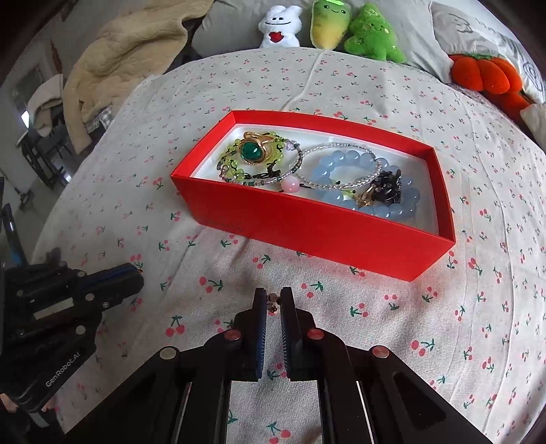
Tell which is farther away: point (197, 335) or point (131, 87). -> Point (131, 87).
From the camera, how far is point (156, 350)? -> Approx. 118 millimeters.
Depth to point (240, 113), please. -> Approx. 162 millimeters.
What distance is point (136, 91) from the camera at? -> Approx. 436 millimeters.
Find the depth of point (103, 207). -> Approx. 198 millimeters.
